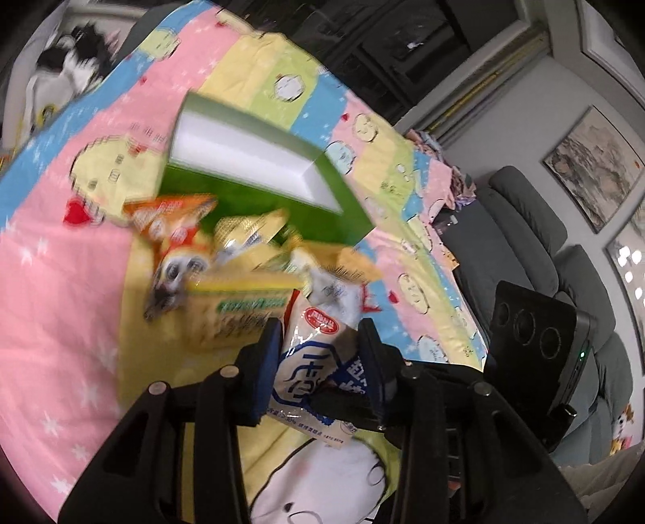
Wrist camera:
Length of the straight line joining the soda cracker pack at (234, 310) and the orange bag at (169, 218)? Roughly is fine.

about 8 centimetres

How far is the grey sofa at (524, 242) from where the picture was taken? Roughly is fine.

about 92 centimetres

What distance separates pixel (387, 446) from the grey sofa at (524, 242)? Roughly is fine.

about 122 centimetres

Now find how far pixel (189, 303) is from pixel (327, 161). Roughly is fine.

about 35 centimetres

